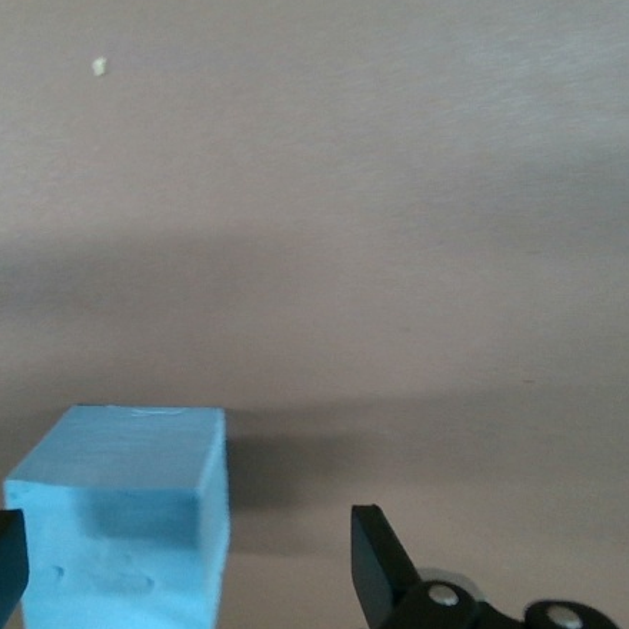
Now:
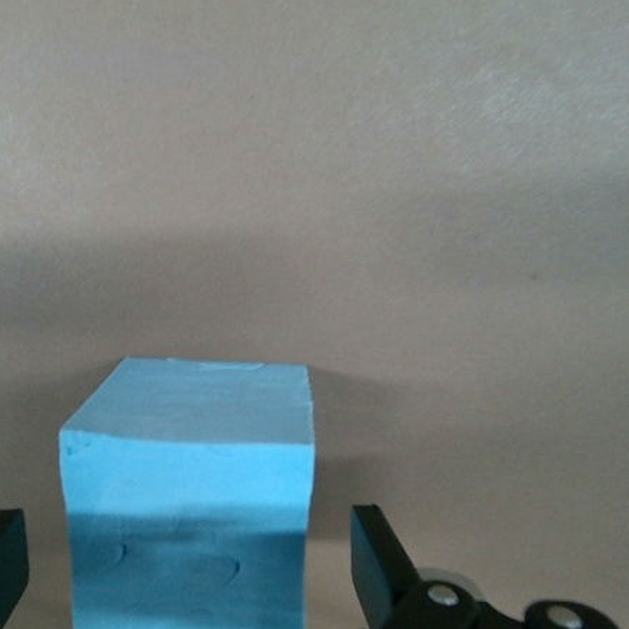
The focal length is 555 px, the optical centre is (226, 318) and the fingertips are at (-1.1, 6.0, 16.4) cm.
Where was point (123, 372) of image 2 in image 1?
[68, 420]
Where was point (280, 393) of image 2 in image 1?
[193, 437]
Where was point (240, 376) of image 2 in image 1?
[164, 421]
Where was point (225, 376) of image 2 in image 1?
[151, 421]
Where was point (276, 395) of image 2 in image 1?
[189, 439]
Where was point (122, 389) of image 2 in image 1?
[63, 438]
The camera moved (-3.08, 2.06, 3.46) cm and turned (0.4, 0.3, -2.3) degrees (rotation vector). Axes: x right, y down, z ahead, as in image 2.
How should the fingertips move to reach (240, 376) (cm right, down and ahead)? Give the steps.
Match in image 1: (164, 421)
Lens distortion: small
With the camera's turn undone = (164, 421) rotated by (-0.4, -0.3, 2.3) degrees = (157, 422)
Disparity in x = 157 − 240 = -83 px
Pixels from centre = 157 − 226 = -69 px
Depth = (focal length × move right − pixels from centre × move ahead) / disparity = (555 × (-3.08) − (-69) × 3.46) / (-83) = (-1709.4 − (-238.74)) / (-83) = -1470.66 / (-83) = 17.7 cm
Right of the camera = (x − centre x) × depth / focal length = (240 − 226) × 17.7 / 555 = 0.4 cm
Down from the camera = (y − centre y) × depth / focal length = (376 − 318) × 17.7 / 555 = 1.8 cm
From the fingertips = (right, down, depth) − fingertips = (0.4, 1.8, 17.7) − (-1.1, 6.0, 16.4) = (1.5, -4.2, 1.3) cm
Between the fingers? no
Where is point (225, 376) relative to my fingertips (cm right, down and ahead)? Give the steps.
Match in image 1: (151, 421)
Lens distortion: small
With the camera's turn undone = (151, 421) rotated by (-0.4, -0.3, 2.3) degrees = (144, 422)
Disparity in x = 144 − 225 = -81 px
Pixels from centre = 144 − 226 = -82 px
Depth = (focal length × move right − pixels from centre × move ahead) / disparity = (555 × (-3.08) − (-82) × 3.46) / (-81) = (-1709.4 − (-283.72)) / (-81) = -1425.68 / (-81) = 17.6 cm
Right of the camera = (x − centre x) × depth / focal length = (225 − 226) × 17.6 / 555 = 0.0 cm
Down from the camera = (y − centre y) × depth / focal length = (376 − 318) × 17.6 / 555 = 1.8 cm
From the fingertips = (right, down, depth) − fingertips = (0.0, 1.8, 17.6) − (-1.1, 6.0, 16.4) = (1.1, -4.2, 1.2) cm
Between the fingers? no
